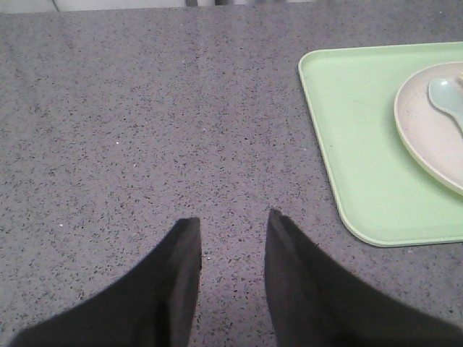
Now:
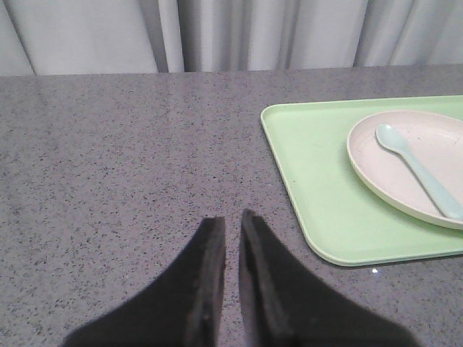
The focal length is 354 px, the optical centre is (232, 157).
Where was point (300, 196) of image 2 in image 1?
[337, 163]
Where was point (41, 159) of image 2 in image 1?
[71, 113]
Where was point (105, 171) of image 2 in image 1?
[135, 129]
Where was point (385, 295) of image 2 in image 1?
[418, 278]
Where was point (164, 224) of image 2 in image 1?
[195, 191]
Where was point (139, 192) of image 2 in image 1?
[169, 154]
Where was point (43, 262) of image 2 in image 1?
[81, 227]
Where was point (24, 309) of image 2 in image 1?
[67, 274]
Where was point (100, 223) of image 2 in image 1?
[132, 187]
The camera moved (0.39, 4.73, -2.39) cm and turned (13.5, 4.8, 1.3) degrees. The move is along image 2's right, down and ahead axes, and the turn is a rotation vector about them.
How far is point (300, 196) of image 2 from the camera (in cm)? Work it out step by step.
In image 1: (337, 163)
Lens distortion: small
Without the rotation = (337, 163) rotated by (-13.5, -4.8, -1.3) degrees = (309, 245)
Shift in y = 245 - 196 = 49 px
Pixels from centre = 245 - 157 = 88 px
Depth = (focal length * move down - pixels from centre * move ahead) / shift = (354 * 4.73 - 88 * (-2.39)) / 49 = (1674.42 - (-210.32)) / 49 = 1884.74 / 49 = 38.5 cm
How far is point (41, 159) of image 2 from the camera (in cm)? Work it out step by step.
In image 1: (71, 113)
Lens distortion: small
Without the rotation = (71, 113) rotated by (-13.5, -4.8, -1.3) degrees = (34, 201)
Shift in y = 201 - 159 = 42 px
Pixels from centre = 201 - 157 = 44 px
Depth = (focal length * move down - pixels from centre * move ahead) / shift = (354 * 4.73 - 44 * (-2.39)) / 42 = (1674.42 - (-105.16)) / 42 = 1779.58 / 42 = 42.4 cm
